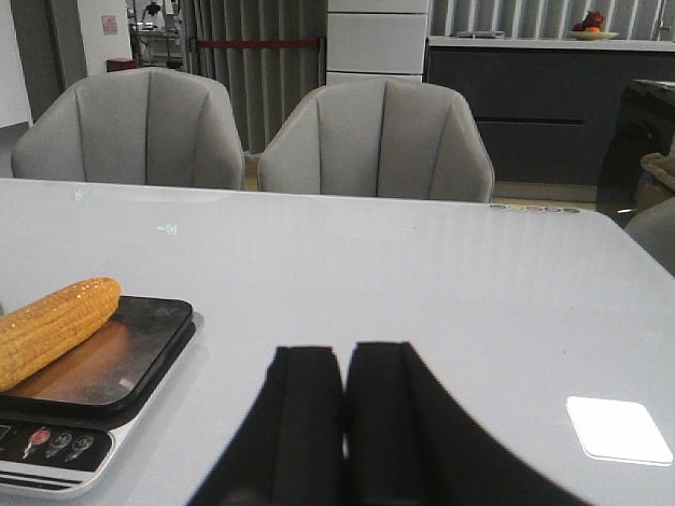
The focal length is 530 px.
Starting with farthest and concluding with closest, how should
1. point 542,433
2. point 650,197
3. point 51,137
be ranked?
point 650,197, point 51,137, point 542,433

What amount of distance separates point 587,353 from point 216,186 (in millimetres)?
832

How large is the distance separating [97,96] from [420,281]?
0.93 metres

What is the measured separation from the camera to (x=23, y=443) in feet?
1.09

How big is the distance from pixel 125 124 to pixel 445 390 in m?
1.25

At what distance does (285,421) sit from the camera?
0.09 m

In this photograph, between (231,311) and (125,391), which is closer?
(125,391)

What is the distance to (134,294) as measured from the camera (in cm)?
56.2

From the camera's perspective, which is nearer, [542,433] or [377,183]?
[542,433]

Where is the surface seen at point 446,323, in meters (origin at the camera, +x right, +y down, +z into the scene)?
(0.106, 0.069, 0.521)

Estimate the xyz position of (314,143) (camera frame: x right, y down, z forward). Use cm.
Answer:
(-4.9, -23.8, 114.6)

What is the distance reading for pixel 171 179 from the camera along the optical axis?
119.7cm

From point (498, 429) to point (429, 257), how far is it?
29.9 centimetres

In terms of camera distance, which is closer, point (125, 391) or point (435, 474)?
point (435, 474)

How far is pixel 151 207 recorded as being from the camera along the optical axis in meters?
0.82

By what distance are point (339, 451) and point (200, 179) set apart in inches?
44.38

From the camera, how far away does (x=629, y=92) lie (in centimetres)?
202.5

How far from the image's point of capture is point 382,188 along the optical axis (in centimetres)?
117.2

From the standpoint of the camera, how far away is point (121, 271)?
61.1 centimetres

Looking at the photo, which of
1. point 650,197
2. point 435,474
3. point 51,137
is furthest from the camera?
point 650,197

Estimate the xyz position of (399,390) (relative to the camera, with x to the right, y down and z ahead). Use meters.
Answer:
(0.011, 0.024, 0.094)

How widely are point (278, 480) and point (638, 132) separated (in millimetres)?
2127

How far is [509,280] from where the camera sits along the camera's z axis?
61.0 centimetres
